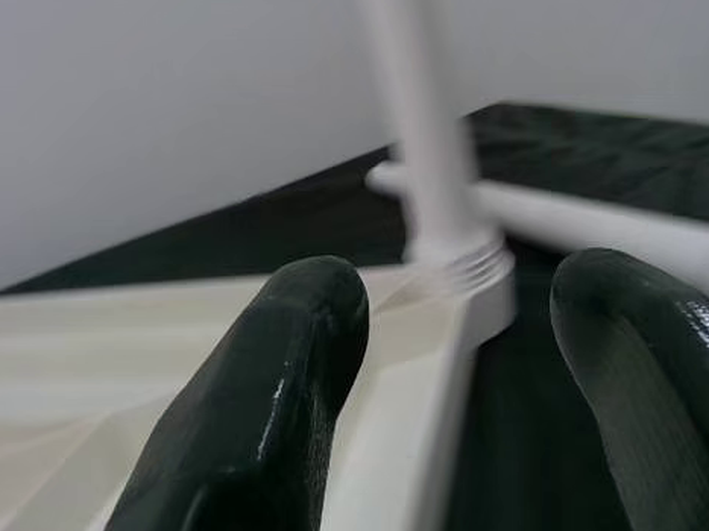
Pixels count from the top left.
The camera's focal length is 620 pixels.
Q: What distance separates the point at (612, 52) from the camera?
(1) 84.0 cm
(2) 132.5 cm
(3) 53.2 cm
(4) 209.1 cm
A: 1
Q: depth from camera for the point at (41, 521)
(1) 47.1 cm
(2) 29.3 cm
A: 2
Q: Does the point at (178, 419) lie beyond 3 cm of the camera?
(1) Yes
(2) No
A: 1
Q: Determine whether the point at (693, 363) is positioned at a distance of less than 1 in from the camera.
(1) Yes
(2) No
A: 2
